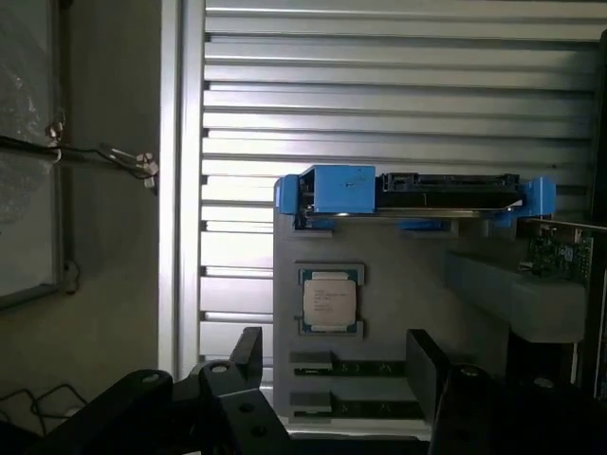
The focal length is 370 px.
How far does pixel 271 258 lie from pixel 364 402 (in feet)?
0.48

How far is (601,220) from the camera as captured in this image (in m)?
0.29

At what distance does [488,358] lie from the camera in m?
0.31

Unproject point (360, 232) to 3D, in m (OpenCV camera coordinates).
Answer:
(0.048, 0.001, 0.311)

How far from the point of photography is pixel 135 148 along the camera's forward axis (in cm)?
110.5

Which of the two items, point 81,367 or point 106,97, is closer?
point 106,97

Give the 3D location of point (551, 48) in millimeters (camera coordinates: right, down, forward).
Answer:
(207, -152, 307)

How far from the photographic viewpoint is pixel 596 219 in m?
0.29

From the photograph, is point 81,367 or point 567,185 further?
point 81,367

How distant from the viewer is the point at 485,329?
1.018 feet

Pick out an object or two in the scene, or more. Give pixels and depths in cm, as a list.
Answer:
- cpu (329, 301): 30.1 cm

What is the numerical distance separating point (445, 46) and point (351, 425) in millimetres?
328

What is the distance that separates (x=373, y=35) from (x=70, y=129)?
1.11 m

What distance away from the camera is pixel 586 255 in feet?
0.76

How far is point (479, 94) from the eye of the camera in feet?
1.02

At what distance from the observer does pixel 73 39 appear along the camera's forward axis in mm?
1097

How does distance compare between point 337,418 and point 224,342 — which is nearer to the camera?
point 337,418

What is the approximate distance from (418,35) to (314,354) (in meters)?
0.28
